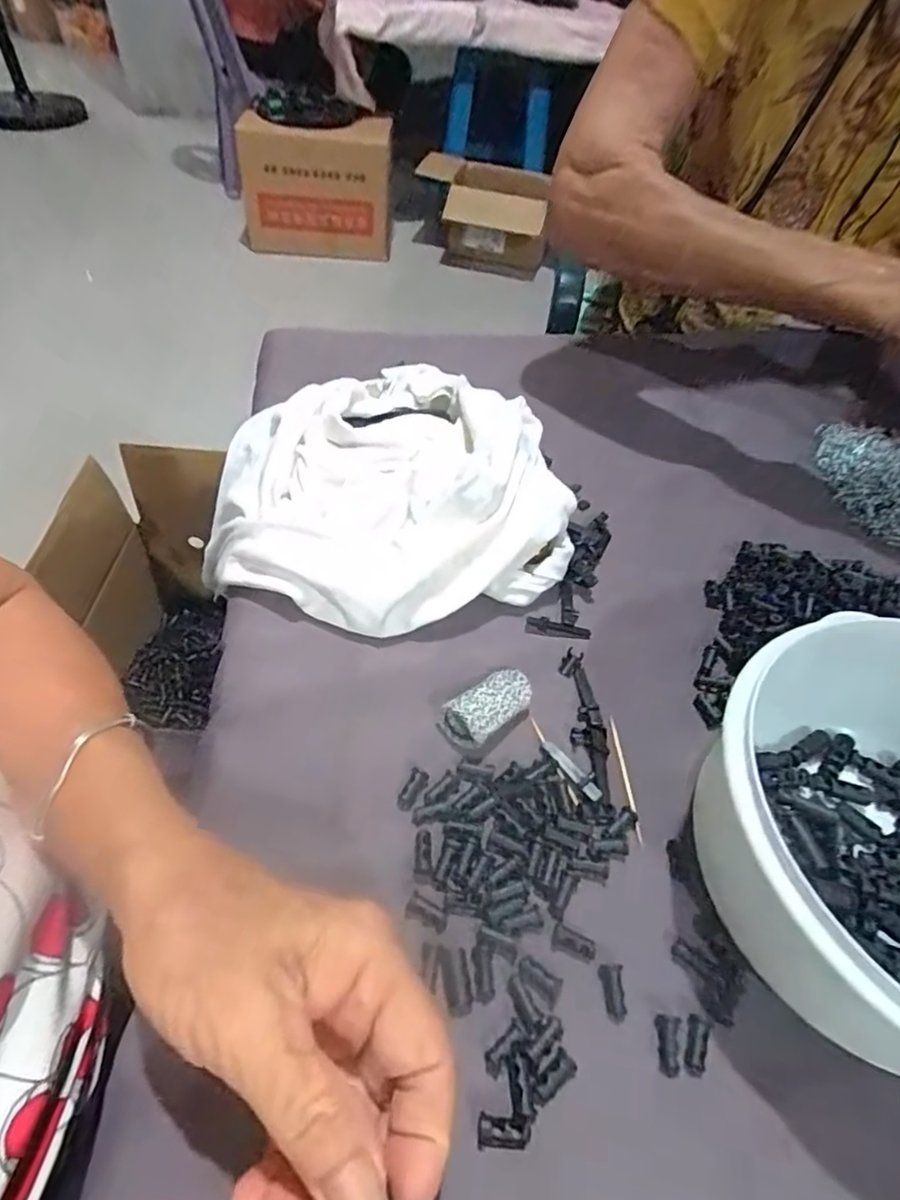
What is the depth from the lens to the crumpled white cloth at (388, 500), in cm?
37.4
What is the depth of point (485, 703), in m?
0.286
